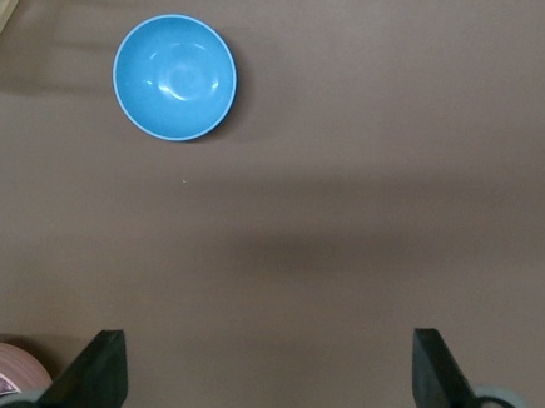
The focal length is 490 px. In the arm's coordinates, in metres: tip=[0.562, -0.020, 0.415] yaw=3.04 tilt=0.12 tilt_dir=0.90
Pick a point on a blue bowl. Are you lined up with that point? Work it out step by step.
Blue bowl: pixel (174, 78)
Going straight down, the gripper lands at: (315, 142)
Gap right in the image ≈ -0.161 m
Gap up in the image ≈ 0.079 m
Image right, in the arm's axes = (cos(yaw), sin(yaw)) = (cos(3.04), sin(3.04)) = (-0.995, 0.101)
Image up, in the arm's axes = (-sin(yaw), cos(yaw)) = (-0.101, -0.995)
Move = gap right × image right + gap up × image up = -0.161 × (-0.995, 0.101) + 0.079 × (-0.101, -0.995) = (0.152, -0.095) m
Goal = tip + move = (0.562, -0.020) + (0.152, -0.095) = (0.714, -0.115) m
Distance to move = √(0.152² + (-0.095)²) = 0.179 m
Lined up (within 0.02 m)? 0.179 ≥ 0.02, so no
